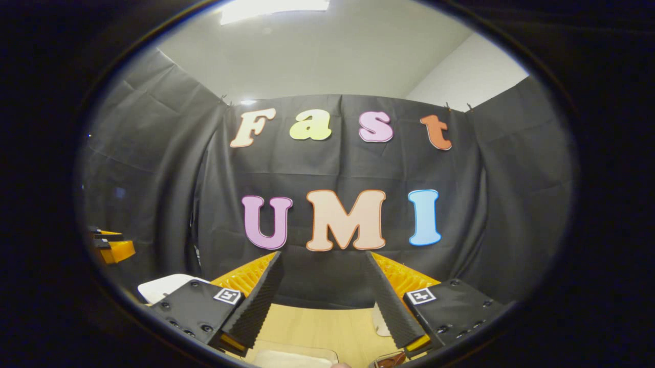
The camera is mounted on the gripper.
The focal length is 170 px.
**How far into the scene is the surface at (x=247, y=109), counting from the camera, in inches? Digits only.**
36.5

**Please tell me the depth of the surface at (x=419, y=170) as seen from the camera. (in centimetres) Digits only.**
79.2

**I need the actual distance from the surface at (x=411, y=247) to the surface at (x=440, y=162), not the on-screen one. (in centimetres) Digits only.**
56.1

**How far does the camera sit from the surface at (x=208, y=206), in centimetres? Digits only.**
68.7

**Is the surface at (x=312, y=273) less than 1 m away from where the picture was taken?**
yep

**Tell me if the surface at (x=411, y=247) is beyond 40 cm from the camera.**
yep

